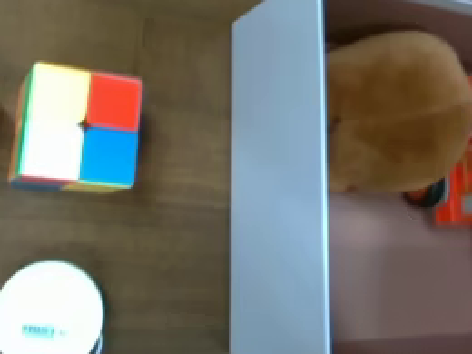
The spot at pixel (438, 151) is 7.9 cm above the table.
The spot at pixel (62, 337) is 1.7 cm above the table.
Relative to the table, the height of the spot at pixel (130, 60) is 0.0 cm.
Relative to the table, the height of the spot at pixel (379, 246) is 0.0 cm.
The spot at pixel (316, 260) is 8.7 cm above the table.
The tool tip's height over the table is 21.5 cm.
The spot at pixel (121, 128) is 5.0 cm above the table.
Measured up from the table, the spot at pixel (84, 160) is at 5.0 cm.
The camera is 30.6 cm above the table.
